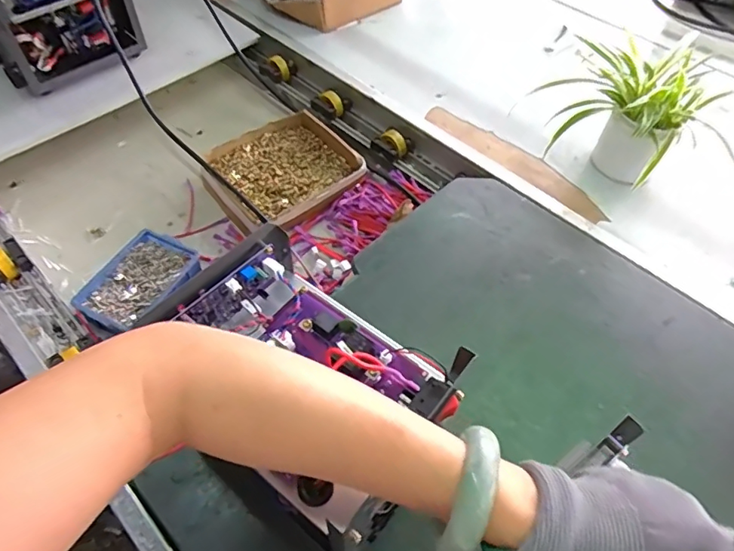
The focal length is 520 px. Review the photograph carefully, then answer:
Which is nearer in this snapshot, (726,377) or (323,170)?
(726,377)

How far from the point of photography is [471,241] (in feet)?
2.282

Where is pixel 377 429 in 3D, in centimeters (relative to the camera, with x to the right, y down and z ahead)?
(0.5, 7.8, 26.5)

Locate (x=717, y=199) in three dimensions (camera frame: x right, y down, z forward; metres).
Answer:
(0.484, -0.105, 0.728)

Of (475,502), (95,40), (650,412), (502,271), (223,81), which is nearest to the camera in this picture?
(475,502)

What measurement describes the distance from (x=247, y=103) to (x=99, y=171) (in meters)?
0.293

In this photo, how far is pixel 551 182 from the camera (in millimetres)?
760

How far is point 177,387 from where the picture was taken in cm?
25.5

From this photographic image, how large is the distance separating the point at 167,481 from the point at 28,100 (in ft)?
2.565

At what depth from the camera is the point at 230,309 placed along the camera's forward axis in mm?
441

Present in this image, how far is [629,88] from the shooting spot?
2.316 feet

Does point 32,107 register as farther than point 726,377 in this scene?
Yes

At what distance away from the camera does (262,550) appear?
47.3 cm

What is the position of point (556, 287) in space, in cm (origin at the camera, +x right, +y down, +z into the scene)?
(23.3, 1.4, 64.7)

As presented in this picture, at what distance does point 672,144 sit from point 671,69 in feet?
0.332

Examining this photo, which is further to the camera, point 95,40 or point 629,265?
point 95,40

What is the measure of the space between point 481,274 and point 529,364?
5.06 inches

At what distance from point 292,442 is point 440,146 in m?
0.657

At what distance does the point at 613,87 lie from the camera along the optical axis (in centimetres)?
70.5

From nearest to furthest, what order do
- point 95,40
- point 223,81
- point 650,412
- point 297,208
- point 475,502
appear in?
1. point 475,502
2. point 650,412
3. point 297,208
4. point 95,40
5. point 223,81

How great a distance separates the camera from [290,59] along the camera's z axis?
1010 millimetres

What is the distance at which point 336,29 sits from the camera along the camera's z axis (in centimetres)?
99.6

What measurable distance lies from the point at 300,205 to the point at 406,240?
0.193m
